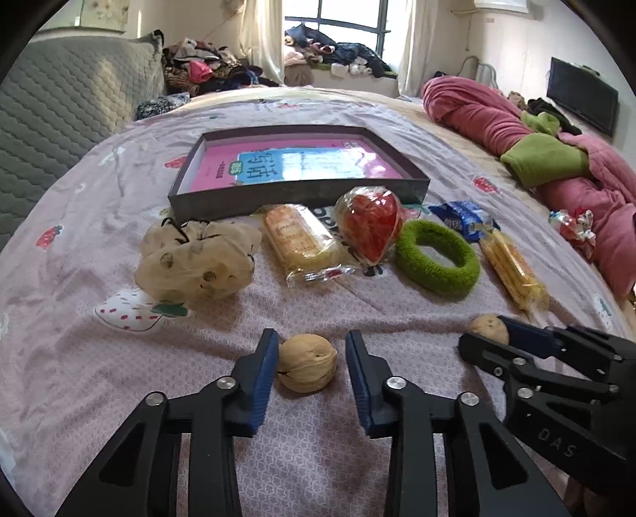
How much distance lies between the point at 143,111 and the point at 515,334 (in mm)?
1398

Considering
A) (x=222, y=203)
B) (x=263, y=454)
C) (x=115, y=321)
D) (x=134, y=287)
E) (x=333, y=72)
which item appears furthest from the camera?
(x=333, y=72)

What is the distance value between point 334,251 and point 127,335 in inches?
6.18

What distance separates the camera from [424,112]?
3.159 feet

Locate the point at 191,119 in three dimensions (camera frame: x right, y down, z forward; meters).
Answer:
(-0.337, -0.423, 0.519)

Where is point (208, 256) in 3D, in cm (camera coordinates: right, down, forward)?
(-5.2, -0.8, 11.3)

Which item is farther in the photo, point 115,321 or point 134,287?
point 134,287

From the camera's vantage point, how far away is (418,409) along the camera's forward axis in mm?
61

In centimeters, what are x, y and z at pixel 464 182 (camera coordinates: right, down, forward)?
(25.5, -15.3, 33.9)

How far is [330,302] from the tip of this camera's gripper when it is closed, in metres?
0.038

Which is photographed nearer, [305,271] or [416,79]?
[305,271]

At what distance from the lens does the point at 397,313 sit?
0.156m

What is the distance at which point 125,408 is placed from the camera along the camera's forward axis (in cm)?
9.5

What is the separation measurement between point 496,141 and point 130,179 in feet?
3.121

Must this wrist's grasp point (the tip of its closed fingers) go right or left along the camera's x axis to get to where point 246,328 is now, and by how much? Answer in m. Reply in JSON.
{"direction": "left", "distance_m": 0.042}

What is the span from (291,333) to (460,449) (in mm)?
113

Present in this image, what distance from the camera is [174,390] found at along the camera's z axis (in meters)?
0.113

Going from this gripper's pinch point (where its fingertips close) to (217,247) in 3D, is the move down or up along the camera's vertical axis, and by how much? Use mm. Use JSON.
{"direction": "up", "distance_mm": 47}

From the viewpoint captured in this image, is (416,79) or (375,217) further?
(416,79)

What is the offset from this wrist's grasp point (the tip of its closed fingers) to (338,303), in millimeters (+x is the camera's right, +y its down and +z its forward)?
(17, -14, 33)

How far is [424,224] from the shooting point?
200 mm

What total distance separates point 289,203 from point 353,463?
0.759 ft

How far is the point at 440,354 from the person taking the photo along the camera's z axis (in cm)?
13.3

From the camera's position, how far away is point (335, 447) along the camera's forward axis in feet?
0.316

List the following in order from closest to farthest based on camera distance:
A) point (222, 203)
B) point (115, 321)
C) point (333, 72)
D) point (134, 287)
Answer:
point (115, 321), point (134, 287), point (222, 203), point (333, 72)

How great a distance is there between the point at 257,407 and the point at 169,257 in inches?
3.20

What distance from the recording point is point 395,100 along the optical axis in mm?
1208
